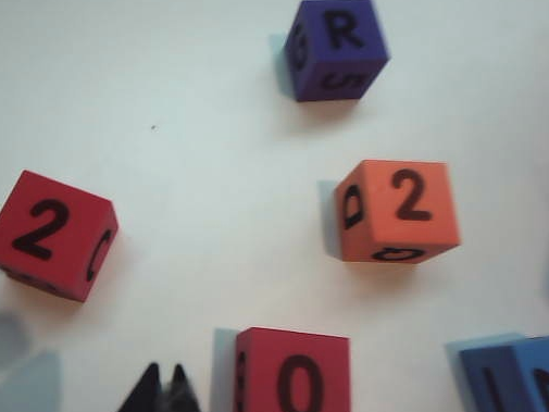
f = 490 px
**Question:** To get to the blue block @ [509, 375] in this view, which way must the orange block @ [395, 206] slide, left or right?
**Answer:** right

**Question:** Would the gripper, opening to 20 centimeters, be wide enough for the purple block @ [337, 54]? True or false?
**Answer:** true

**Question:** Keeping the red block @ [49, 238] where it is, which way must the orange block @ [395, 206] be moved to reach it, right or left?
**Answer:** left

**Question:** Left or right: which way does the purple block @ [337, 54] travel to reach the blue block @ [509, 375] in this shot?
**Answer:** right

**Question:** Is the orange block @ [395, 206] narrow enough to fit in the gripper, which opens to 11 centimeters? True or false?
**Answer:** true

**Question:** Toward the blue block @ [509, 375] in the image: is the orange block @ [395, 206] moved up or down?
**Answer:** down

